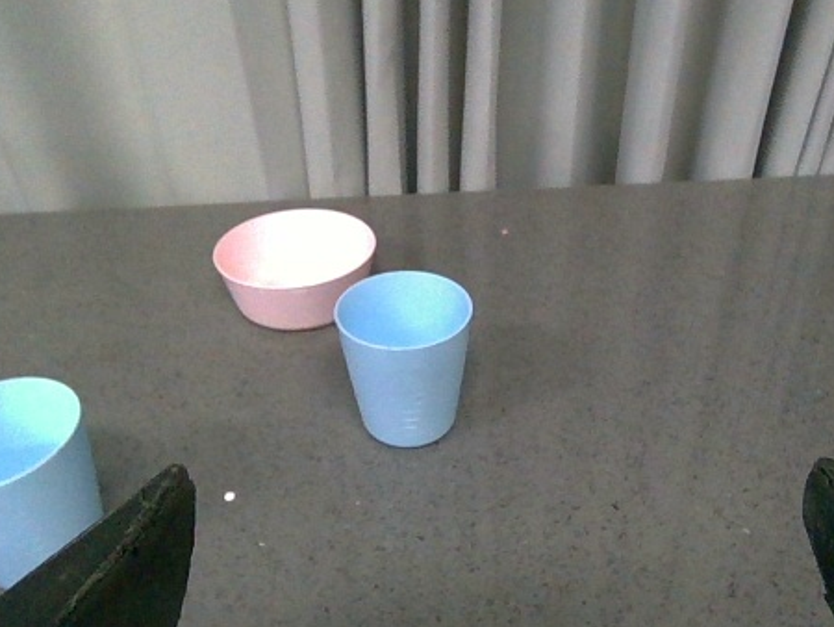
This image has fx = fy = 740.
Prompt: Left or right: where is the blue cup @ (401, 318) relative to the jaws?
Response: left

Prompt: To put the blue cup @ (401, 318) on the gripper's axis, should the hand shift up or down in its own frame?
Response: down

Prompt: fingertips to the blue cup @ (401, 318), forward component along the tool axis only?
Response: about 0.312 m

